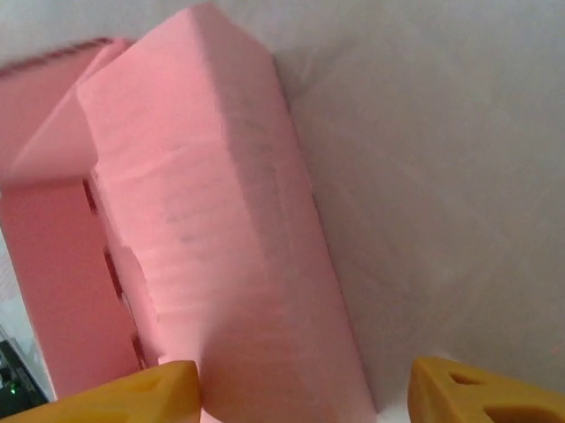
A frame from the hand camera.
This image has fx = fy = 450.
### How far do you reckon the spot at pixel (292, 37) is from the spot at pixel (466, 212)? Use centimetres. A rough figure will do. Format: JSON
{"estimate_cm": 6}

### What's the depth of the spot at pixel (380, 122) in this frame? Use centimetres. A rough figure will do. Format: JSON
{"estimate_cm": 10}

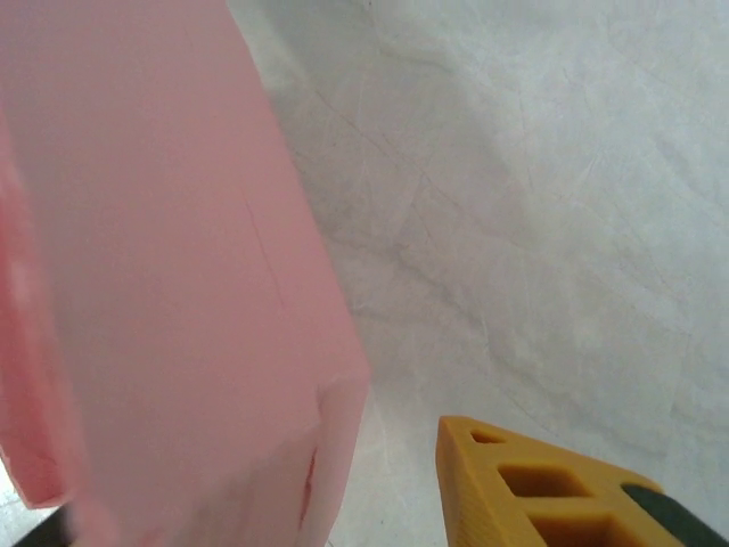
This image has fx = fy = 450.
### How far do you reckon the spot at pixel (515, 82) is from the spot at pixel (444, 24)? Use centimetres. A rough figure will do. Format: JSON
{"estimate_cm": 5}

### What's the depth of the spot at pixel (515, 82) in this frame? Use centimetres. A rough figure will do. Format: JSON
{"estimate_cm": 24}

